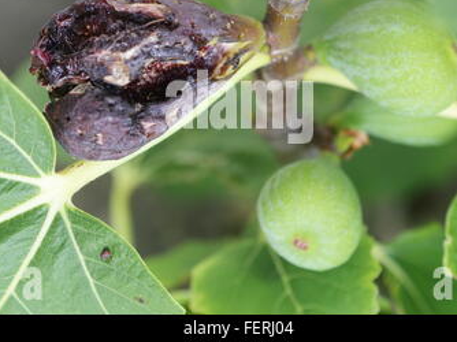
Looking at the large green leaf seen at (x=282, y=283) and the ripe dark fig seen at (x=132, y=64), the camera sits closer to the ripe dark fig.
The unripe green fig seen at (x=397, y=56) lies at roughly 34 cm from the camera.
